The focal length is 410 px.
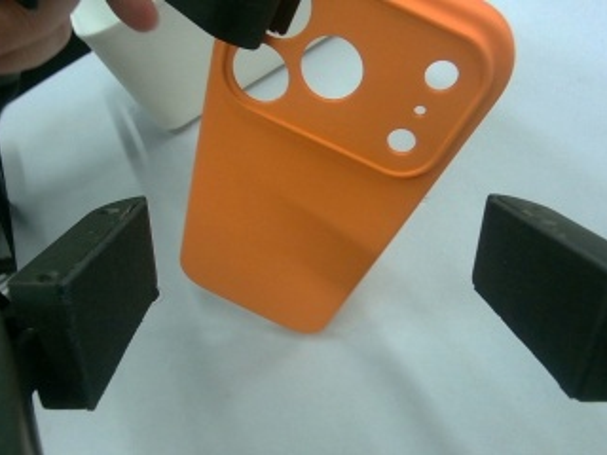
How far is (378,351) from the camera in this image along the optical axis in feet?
0.632

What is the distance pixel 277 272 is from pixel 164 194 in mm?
163

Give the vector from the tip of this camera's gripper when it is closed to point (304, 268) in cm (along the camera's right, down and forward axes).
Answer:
(-0.4, 0.9, 4.6)

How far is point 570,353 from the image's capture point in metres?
0.060

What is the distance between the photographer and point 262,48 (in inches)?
12.42

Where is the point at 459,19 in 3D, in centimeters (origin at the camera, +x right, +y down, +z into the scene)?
(3.4, -4.6, 9.2)

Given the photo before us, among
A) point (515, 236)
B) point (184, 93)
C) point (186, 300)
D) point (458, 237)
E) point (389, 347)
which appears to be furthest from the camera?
point (184, 93)

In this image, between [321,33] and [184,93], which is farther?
[184,93]

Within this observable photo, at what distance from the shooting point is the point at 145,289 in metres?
0.083

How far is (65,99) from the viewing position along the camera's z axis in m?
0.419

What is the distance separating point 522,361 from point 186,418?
0.155 meters

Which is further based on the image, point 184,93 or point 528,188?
point 184,93

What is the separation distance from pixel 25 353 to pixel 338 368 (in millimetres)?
154

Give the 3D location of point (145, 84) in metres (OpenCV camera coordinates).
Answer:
(-0.112, -0.101, 0.286)

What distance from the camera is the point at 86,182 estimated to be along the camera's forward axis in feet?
1.080

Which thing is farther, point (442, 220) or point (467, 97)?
point (442, 220)

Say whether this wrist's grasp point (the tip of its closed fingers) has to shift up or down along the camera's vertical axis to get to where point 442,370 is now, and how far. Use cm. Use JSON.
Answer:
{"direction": "down", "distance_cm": 5.6}

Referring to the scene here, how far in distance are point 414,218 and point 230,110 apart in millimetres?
137

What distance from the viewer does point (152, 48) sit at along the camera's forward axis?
0.882ft

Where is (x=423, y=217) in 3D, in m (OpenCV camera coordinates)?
(0.065, -0.006, 0.226)

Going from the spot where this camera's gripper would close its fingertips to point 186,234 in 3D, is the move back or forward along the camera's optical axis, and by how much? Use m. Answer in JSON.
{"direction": "forward", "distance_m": 0.054}

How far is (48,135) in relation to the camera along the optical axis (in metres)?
0.389

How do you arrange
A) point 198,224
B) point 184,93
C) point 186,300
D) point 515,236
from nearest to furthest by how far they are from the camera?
point 515,236 → point 198,224 → point 186,300 → point 184,93

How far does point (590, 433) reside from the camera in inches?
6.12

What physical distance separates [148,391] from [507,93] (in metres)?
0.270

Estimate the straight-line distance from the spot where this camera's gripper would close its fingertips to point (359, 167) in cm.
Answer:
2.8

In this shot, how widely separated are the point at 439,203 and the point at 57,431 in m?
0.240
